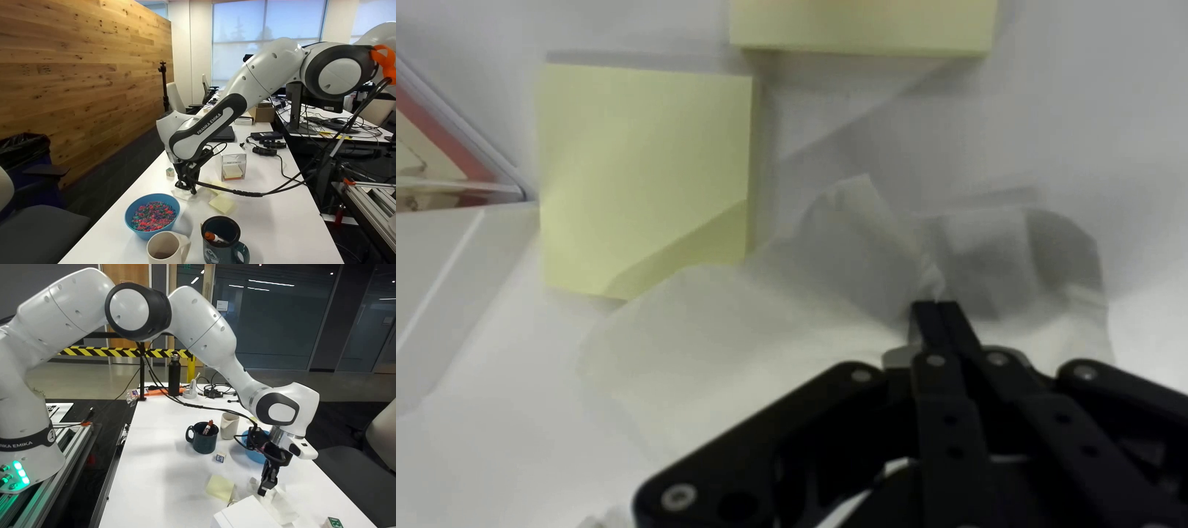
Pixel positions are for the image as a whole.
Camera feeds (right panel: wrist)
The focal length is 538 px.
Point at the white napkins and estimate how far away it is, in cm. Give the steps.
Location: (722, 352)
Endpoints: (579, 362), (1096, 244)
Size in the image = sqrt((1096 - 579)^2 + (362 - 244)^2) = 530 px
Physical size: about 18.2 cm
Distance = focal length * physical size / size in the image = 538 * 18.2 / 530 = 18.5 cm
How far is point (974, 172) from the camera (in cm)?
16.3
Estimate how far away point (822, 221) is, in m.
0.166
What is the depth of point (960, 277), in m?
0.166
